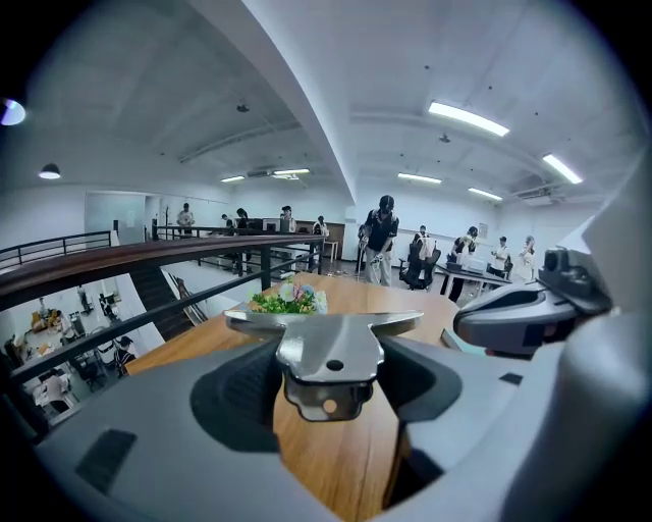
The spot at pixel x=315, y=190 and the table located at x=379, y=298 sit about 15.9 ft from each other.
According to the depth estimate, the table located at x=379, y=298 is 2.4 ft from the camera.
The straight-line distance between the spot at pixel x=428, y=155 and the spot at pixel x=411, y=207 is 5.5 ft.
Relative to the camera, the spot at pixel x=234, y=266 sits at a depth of 9.7 ft.
